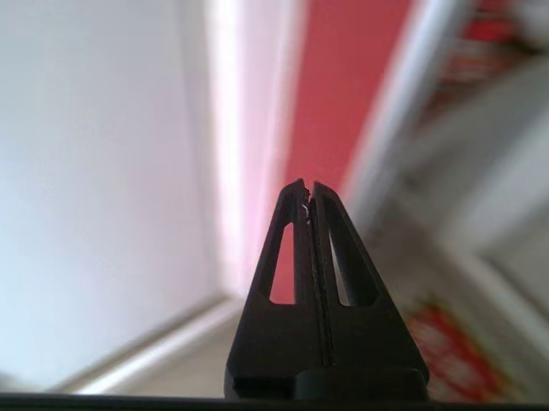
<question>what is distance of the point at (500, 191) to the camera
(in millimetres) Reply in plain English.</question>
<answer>It's about 1146 mm away.</answer>
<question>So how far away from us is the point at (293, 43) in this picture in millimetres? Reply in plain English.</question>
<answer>About 491 mm from the camera.</answer>
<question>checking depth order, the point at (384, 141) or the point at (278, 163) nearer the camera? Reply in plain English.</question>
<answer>Going with the point at (384, 141).</answer>
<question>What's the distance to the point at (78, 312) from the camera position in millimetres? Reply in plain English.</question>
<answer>Close to 684 mm.</answer>
